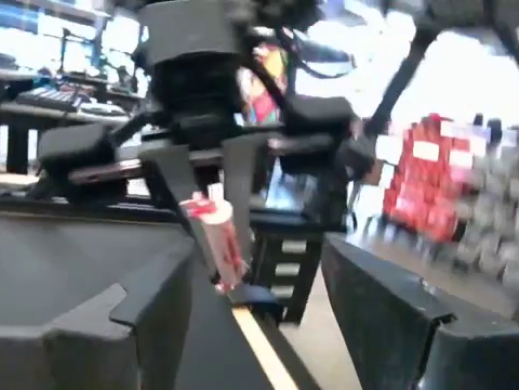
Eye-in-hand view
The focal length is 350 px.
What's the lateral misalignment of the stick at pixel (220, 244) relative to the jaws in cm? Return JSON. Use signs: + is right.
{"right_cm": -1.3}

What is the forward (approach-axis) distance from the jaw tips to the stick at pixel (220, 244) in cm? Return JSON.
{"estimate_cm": 5.2}

